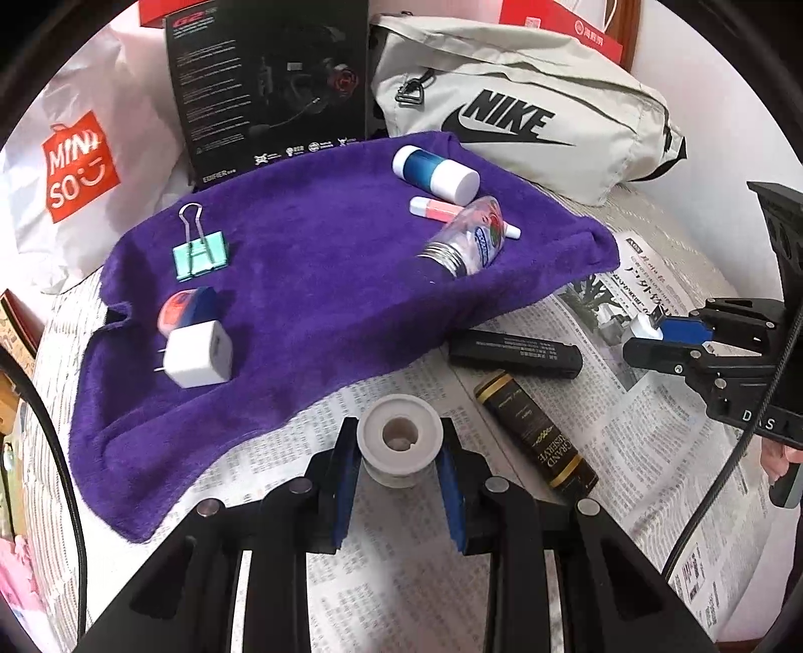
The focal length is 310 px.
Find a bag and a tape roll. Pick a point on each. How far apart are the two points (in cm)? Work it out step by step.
Bag: pixel (533, 100), depth ≈ 22.1 cm
Tape roll: pixel (400, 431), depth ≈ 10.5 cm
Difference in the image plane ≈ 32.3 cm
Depth difference = 22.1 − 10.5 = 11.6 cm
Distance = √(difference in the image plane² + depth difference²) = √(32.3² + 11.6²) = 34.3 cm
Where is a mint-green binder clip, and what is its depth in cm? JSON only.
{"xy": [202, 254], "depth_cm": 18.5}
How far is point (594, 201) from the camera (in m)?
0.282
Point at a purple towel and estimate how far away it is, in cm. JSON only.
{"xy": [321, 293], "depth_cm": 18.1}
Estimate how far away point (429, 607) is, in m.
0.094
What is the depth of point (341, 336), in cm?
12.5
